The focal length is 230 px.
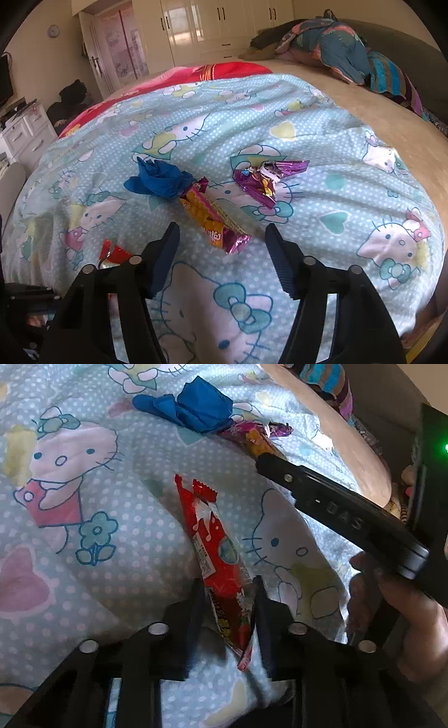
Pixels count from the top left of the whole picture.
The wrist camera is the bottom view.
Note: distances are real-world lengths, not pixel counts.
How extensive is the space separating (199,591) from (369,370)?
1.80 meters

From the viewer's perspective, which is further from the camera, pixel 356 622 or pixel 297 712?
pixel 356 622

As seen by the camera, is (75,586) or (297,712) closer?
(297,712)

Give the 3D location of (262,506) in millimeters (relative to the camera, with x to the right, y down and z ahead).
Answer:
(30, -30, 172)

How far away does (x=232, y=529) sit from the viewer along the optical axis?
159 millimetres

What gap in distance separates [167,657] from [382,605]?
143 millimetres

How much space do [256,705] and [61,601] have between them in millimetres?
133

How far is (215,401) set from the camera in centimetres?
15.6

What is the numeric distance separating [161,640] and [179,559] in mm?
52

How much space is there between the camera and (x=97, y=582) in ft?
0.30

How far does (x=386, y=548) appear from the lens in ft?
0.30

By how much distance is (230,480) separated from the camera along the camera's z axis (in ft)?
0.55

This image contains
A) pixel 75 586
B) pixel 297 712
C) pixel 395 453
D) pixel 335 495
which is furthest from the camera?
pixel 395 453

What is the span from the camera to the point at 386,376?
0.93 metres

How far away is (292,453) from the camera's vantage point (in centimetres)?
28.3

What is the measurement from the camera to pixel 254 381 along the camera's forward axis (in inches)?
12.27

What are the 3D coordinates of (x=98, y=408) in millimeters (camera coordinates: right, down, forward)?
(-102, -109, 140)
